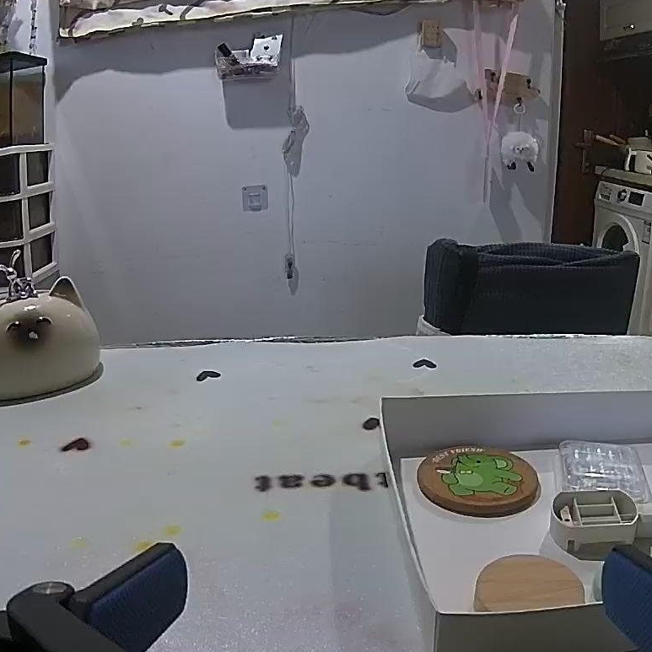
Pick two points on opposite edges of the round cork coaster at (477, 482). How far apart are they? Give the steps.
True size ≈ 9.6 cm
Edge pixels: (417, 482), (538, 482)
Size in the image = 538 − 417 = 121 px
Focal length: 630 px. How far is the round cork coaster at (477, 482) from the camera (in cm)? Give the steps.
Distance = focal length × true size ÷ size in the image = 630 × 9.6 ÷ 121 = 50.0 cm
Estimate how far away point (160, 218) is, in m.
1.269
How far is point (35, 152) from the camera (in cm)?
106.4
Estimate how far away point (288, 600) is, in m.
0.371
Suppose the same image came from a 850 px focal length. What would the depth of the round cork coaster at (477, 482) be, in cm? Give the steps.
Distance = focal length × true size ÷ size in the image = 850 × 9.6 ÷ 121 = 67.4 cm
